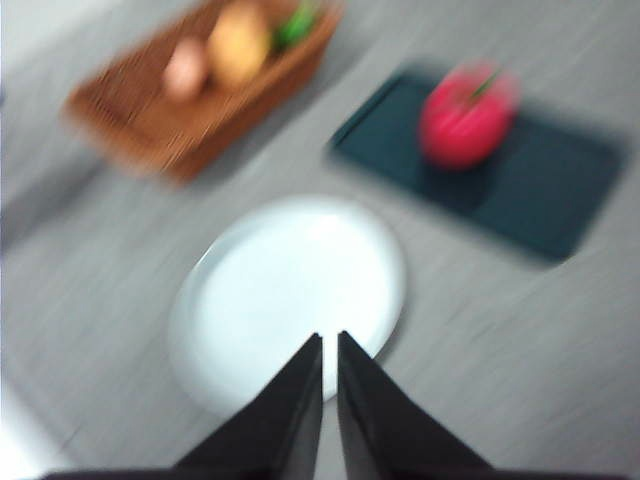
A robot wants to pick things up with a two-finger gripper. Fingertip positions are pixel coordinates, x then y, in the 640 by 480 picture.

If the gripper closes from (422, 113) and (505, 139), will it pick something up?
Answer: Yes

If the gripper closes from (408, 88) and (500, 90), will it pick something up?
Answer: No

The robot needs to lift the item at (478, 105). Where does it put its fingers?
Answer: [[417, 118], [516, 125]]

